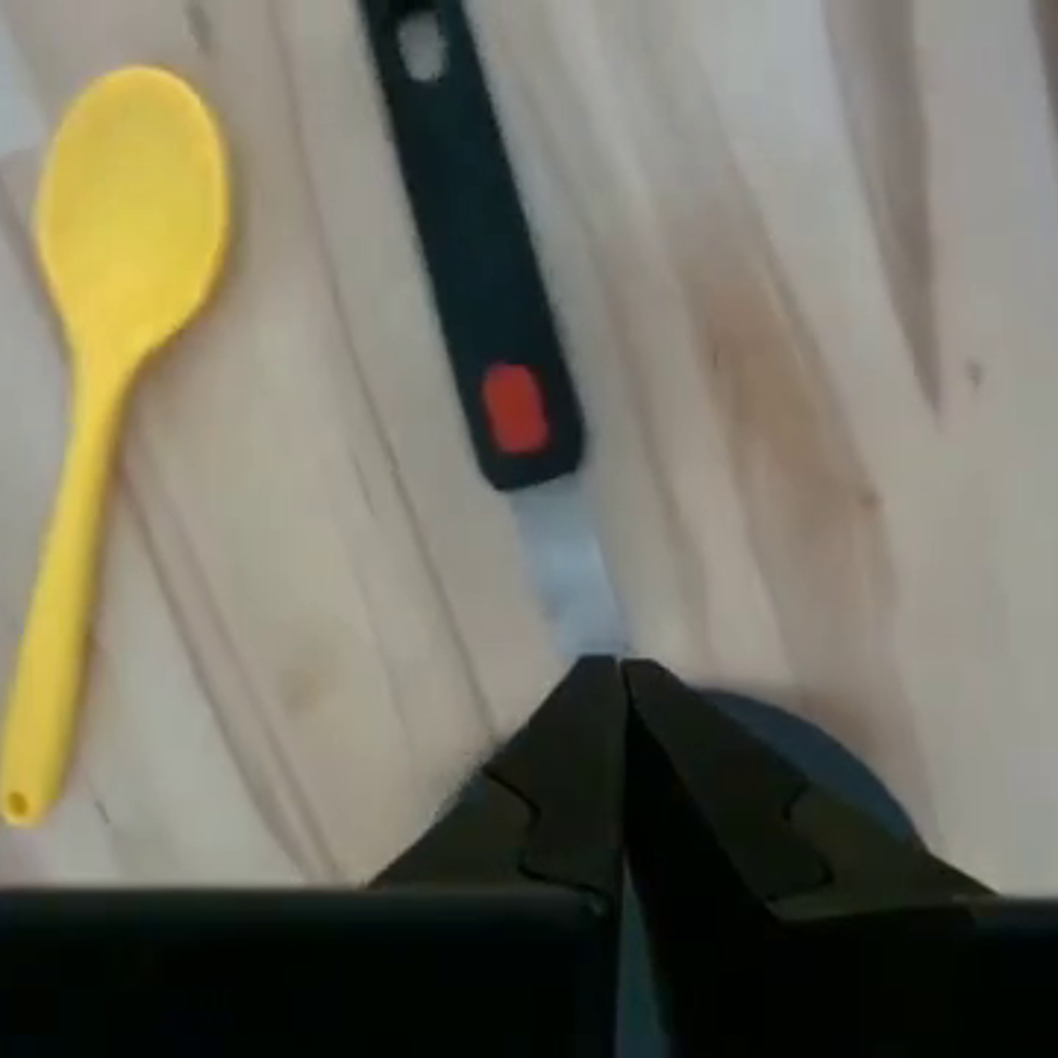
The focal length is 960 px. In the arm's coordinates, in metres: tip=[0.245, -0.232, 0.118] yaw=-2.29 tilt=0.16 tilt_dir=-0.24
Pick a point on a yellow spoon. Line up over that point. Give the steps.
Yellow spoon: at (110, 377)
Spot straight below the gripper: (612, 494)
Error right in the picture ≈ -0.121 m
Error up in the picture ≈ 0.029 m
Picture right, in the arm's axes = (cos(yaw), sin(yaw)) = (cos(-2.29), sin(-2.29)) = (-0.659, -0.752)
Picture up, in the arm's axes = (-sin(yaw), cos(yaw)) = (0.752, -0.659)
Move = error right · picture right + error up · picture up = -0.121 · (-0.659, -0.752) + 0.029 · (0.752, -0.659) = (0.102, 0.072) m
Goal = tip + move = (0.245, -0.232) + (0.102, 0.072) = (0.347, -0.160) m
Distance to move = √(0.102² + 0.072²) = 0.125 m
Lined up to begin with (within 0.02 m)? 0.125 ≥ 0.02, so no
